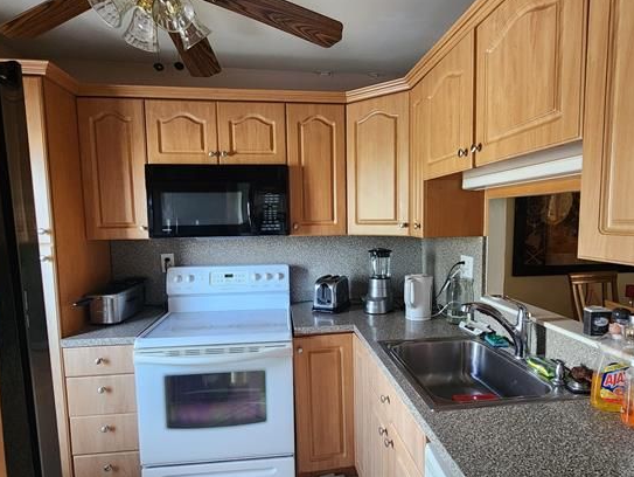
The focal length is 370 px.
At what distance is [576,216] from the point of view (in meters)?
1.88

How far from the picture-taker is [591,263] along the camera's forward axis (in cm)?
215

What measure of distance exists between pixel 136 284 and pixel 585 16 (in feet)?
7.60

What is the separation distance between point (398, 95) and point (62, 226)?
1.83 metres

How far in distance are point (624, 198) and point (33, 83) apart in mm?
2216

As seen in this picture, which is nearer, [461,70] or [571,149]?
[571,149]

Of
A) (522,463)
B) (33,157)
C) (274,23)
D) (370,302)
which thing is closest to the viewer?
(522,463)

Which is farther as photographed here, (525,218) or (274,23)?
(525,218)

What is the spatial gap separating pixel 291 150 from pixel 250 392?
132 cm

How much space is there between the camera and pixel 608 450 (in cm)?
82

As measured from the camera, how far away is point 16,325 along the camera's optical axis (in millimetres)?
761

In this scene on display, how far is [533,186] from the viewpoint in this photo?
1407 millimetres

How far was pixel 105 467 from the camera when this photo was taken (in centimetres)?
190

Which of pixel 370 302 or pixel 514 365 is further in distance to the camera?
pixel 370 302

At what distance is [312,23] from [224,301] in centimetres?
162

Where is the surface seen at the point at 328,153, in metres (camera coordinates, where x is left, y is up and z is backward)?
(-0.07, 0.49, -2.19)

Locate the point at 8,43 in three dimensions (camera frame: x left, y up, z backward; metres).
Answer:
(1.65, 1.04, -2.07)

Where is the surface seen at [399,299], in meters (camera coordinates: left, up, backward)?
(-0.53, -0.39, -2.37)

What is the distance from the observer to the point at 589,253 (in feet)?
2.76

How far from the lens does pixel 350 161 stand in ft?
7.19

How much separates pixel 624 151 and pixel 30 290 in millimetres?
1264

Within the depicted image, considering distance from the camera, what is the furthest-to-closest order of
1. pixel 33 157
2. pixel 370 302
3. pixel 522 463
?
pixel 370 302
pixel 33 157
pixel 522 463

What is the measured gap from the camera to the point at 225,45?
6.83ft
